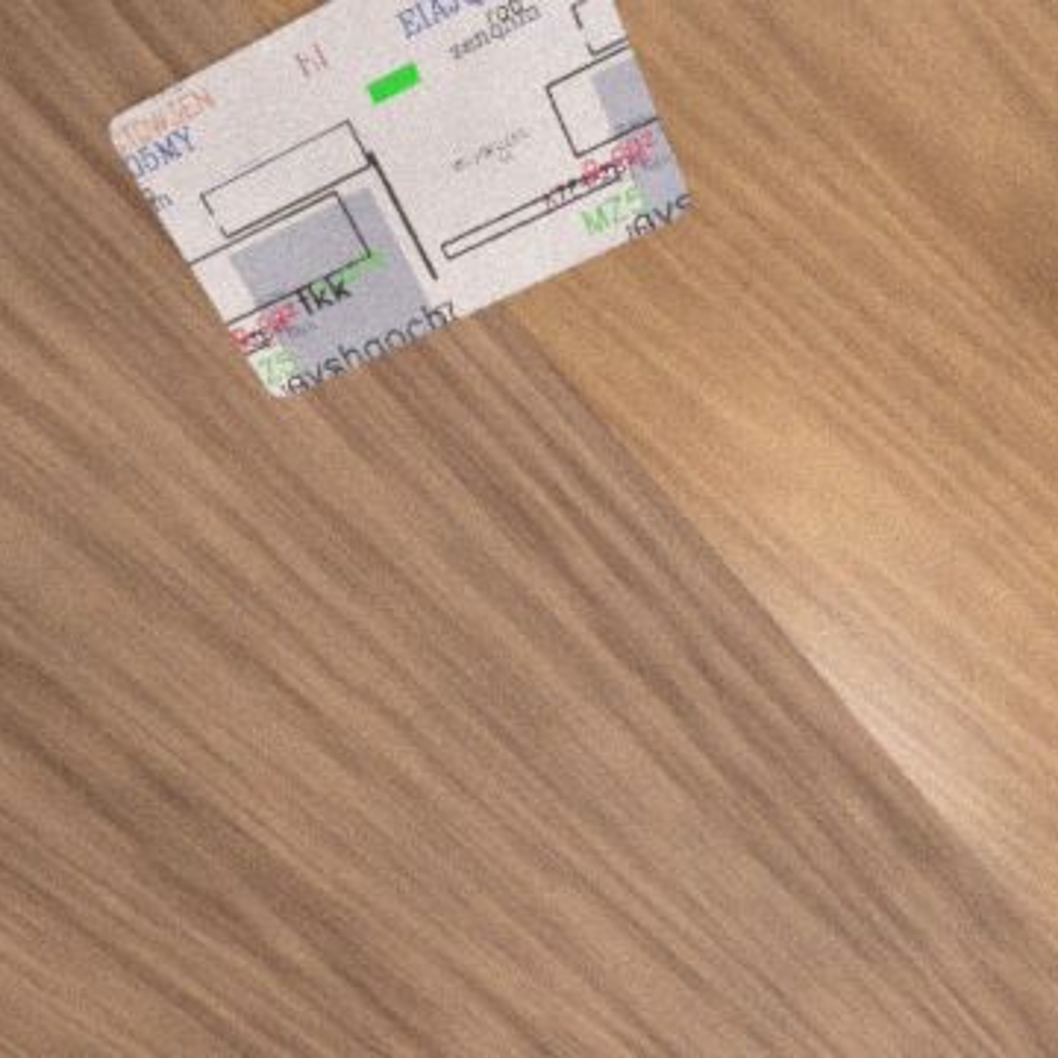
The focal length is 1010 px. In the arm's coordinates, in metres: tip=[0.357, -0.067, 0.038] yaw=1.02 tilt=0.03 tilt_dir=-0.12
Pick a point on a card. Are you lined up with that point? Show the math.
Card: at (401, 168)
Where the gripper would land: (559, 435)
Gap right in the image ≈ -0.025 m
Gap up in the image ≈ 0.049 m
Image right, in the arm's axes = (cos(yaw), sin(yaw)) = (cos(1.02), sin(1.02)) = (0.523, 0.852)
Image up, in the arm's axes = (-sin(yaw), cos(yaw)) = (-0.852, 0.523)
Move = gap right × image right + gap up × image up = -0.025 × (0.523, 0.852) + 0.049 × (-0.852, 0.523) = (-0.055, 0.004) m
Target = tip + move = (0.357, -0.067) + (-0.055, 0.004) = (0.302, -0.063) m
Length of the move = √((-0.055)² + 0.004²) = 0.055 m
Lined up (within 0.02 m)? 0.055 ≥ 0.02, so no
